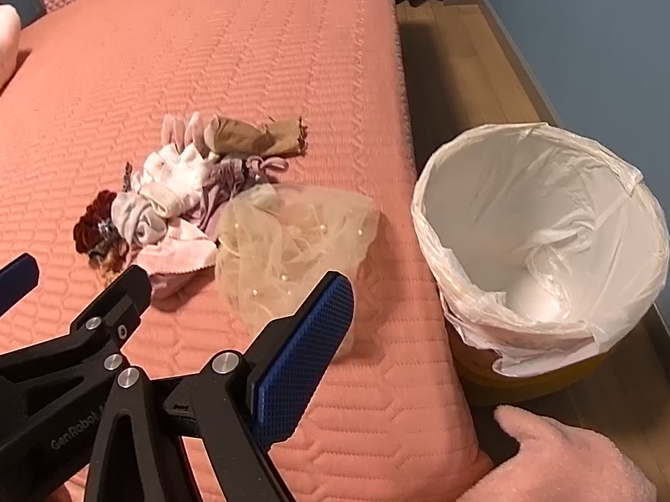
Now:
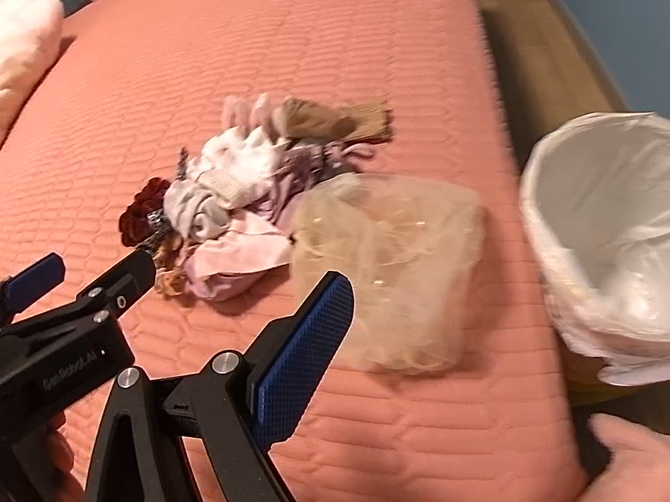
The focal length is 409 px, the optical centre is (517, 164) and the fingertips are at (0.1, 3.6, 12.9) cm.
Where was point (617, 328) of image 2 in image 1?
[493, 320]
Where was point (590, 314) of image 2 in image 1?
[467, 307]
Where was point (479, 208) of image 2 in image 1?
[373, 213]
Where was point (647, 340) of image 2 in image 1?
[525, 332]
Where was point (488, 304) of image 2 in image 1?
[381, 299]
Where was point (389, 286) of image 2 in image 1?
[292, 281]
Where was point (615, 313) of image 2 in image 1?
[490, 306]
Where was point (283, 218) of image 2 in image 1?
[210, 225]
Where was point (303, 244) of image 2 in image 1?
[225, 247]
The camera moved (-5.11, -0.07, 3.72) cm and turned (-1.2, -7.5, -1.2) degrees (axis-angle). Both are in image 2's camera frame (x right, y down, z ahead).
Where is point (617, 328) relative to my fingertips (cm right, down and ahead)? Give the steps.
In image 1: (493, 320)
Lens distortion: too large to triangulate
Estimated depth ≈ 26.2 cm
Right of the camera ≈ 7.0 cm
Down from the camera ≈ 11.4 cm
Offset = (right, down, depth) - fingertips = (7.0, 11.4, 26.2) - (0.1, 3.6, 12.9) = (6.9, 7.8, 13.3) cm
Would closing now pinch that exact spot? no
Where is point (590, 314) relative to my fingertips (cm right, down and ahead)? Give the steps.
In image 1: (467, 307)
Lens distortion: too large to triangulate
Estimated depth ≈ 26.9 cm
Right of the camera ≈ 5.1 cm
Down from the camera ≈ 10.5 cm
Offset = (right, down, depth) - fingertips = (5.1, 10.5, 26.9) - (0.1, 3.6, 12.9) = (5.0, 6.9, 14.0) cm
Would closing now pinch that exact spot? no
